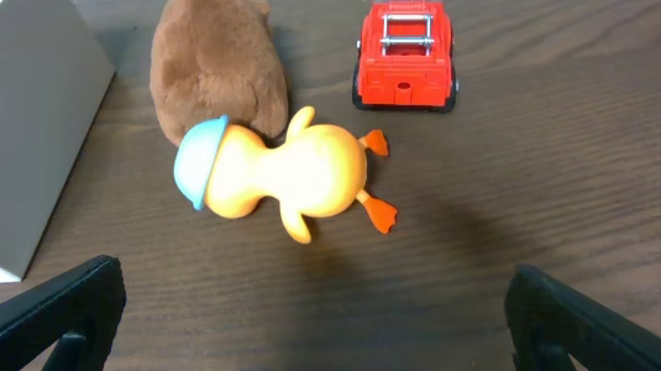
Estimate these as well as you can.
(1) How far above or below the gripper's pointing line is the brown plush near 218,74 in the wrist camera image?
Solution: The brown plush near 218,74 is 13mm up.
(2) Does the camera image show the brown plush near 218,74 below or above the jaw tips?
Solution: In the camera image, the brown plush near 218,74 is above the jaw tips.
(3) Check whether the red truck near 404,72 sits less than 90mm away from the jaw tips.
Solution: no
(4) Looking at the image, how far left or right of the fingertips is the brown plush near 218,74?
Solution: Around 53mm left.
